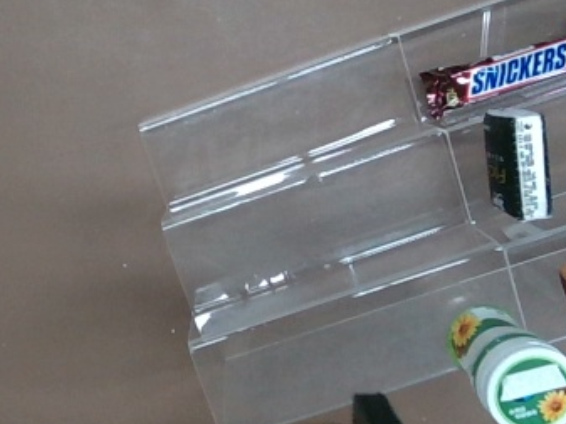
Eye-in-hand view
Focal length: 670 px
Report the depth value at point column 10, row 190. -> It's about 23.0 inches away.
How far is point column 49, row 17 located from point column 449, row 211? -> Close to 15.5 inches.
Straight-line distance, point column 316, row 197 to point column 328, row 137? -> Around 2.2 inches, point to point.
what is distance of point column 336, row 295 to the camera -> Close to 22.7 inches.
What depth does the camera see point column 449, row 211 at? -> I'd estimate 24.1 inches.
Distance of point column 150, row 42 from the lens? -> It's 22.3 inches away.
